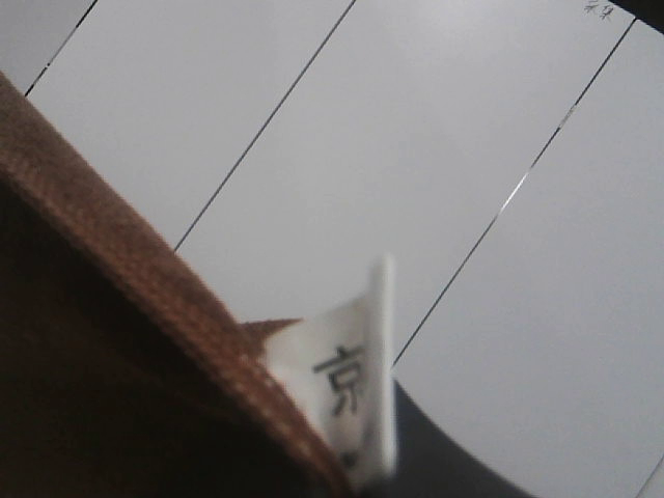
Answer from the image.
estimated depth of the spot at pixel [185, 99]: 29.6 inches.
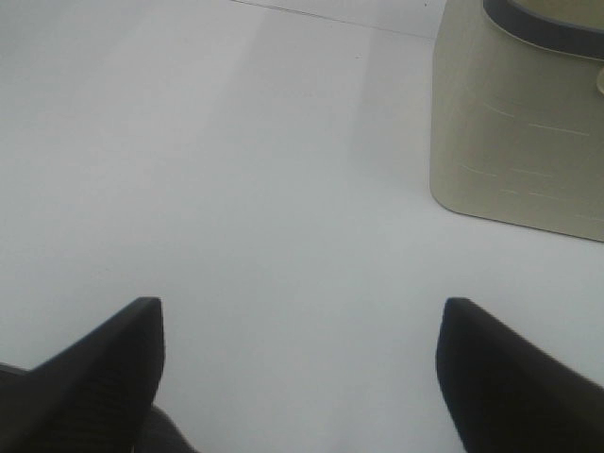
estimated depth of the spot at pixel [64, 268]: 15.3 inches.
